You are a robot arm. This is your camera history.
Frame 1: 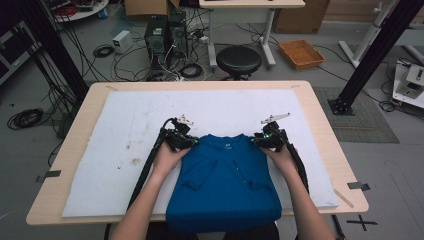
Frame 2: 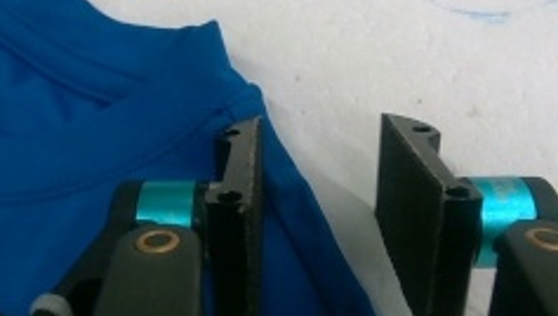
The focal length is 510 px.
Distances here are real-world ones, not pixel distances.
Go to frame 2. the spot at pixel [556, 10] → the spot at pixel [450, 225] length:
0.086 m
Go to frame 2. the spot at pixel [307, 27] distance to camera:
0.134 m
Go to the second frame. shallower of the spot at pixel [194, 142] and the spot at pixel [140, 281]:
the spot at pixel [140, 281]
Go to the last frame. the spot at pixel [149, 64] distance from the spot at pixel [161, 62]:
0.004 m
